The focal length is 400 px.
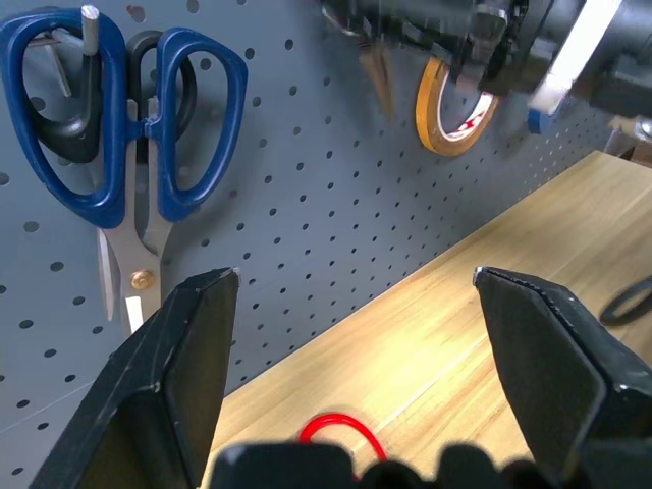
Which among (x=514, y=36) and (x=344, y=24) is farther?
(x=344, y=24)

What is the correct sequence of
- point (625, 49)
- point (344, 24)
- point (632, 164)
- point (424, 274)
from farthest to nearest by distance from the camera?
1. point (632, 164)
2. point (424, 274)
3. point (344, 24)
4. point (625, 49)

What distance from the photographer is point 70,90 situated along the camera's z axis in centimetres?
15.8

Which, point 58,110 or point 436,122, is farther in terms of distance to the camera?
point 436,122

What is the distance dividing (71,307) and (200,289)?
0.17m

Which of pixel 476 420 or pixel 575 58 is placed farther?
pixel 476 420

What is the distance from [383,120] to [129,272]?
0.19 metres

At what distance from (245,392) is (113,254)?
191mm

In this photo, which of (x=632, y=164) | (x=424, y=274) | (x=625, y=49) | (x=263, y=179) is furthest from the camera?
(x=632, y=164)

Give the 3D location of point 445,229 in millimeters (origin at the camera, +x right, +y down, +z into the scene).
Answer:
(127, -19, 425)

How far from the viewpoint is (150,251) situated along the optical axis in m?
0.19

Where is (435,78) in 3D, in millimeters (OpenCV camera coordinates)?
(78, -120, 284)

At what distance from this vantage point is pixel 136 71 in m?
0.15

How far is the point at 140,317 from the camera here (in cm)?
20.1

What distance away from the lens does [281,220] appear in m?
0.27

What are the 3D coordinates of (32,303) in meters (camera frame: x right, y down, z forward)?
(-0.147, 0.028, 0.199)

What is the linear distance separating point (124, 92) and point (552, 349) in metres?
0.15

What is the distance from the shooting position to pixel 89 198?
155 mm

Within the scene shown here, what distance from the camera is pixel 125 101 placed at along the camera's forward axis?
0.481 ft

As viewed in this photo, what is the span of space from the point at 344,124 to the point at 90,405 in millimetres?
235

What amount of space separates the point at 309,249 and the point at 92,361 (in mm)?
159

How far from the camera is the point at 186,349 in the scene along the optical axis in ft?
0.23

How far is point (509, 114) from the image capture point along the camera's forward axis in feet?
1.29
